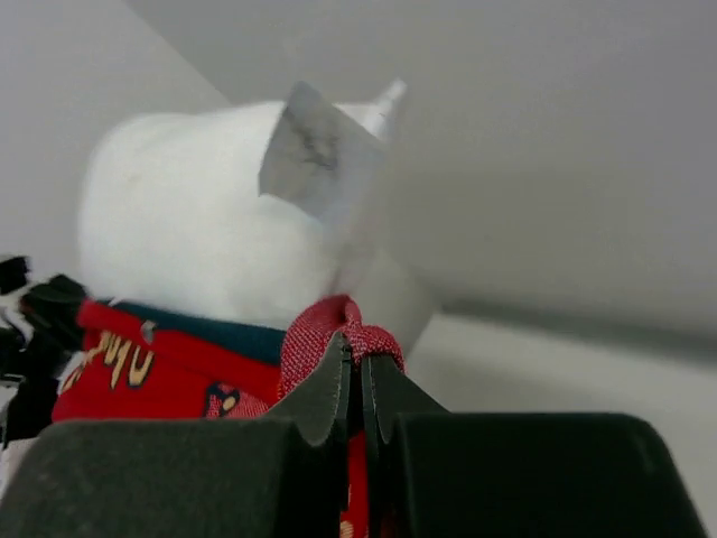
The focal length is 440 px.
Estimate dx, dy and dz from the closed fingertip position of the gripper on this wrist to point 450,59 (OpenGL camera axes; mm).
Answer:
(94, 248, -315)

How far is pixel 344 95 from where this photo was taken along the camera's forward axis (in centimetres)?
63.5

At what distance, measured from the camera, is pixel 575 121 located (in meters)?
0.429

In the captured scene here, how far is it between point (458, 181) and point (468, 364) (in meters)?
0.436

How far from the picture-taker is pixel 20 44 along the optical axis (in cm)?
71.4

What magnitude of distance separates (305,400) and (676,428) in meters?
0.659

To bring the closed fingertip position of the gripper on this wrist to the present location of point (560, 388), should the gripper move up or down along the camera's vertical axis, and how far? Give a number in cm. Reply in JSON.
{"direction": "down", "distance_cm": 16.9}

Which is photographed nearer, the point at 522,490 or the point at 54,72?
the point at 522,490

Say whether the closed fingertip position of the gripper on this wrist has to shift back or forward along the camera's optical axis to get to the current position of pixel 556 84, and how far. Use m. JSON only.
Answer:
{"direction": "forward", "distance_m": 0.261}

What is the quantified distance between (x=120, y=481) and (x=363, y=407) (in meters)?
0.058

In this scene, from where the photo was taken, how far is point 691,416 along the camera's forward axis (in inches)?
22.11

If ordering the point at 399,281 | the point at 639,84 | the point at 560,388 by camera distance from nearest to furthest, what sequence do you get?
1. the point at 639,84
2. the point at 560,388
3. the point at 399,281

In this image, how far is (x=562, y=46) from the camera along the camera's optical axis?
1.231ft

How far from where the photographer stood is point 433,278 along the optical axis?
3.183 feet

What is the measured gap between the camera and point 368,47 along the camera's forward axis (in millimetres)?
526

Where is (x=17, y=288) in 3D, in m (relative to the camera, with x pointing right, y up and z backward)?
(-0.426, -0.020, -0.535)

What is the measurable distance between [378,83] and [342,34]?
0.073 metres

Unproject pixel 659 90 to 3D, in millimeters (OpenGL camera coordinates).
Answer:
(239, 147, -353)

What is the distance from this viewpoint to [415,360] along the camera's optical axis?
1043 millimetres

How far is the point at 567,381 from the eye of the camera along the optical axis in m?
0.722

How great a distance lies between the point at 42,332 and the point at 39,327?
12mm

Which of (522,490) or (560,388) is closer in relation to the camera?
(522,490)

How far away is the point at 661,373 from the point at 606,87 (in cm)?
44.6

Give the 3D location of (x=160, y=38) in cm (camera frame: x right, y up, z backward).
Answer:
(-37.7, 43.3, -81.0)

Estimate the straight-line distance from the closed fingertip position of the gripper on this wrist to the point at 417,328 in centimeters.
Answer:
102.6

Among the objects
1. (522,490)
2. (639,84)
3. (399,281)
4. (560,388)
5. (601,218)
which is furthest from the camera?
(399,281)

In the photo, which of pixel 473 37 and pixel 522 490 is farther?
pixel 473 37
